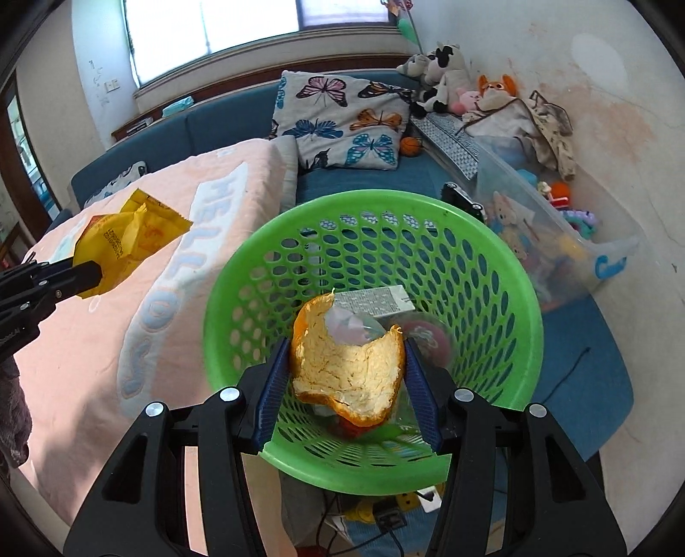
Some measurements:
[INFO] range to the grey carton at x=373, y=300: 31.3 cm
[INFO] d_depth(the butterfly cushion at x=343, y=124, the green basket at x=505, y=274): 74.7 cm
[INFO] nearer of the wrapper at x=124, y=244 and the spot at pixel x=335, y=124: The wrapper at x=124, y=244
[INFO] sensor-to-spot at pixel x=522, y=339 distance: 16.5 cm
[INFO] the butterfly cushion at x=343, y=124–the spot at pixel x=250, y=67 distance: 111.0 cm
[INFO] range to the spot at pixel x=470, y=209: 63.8 cm
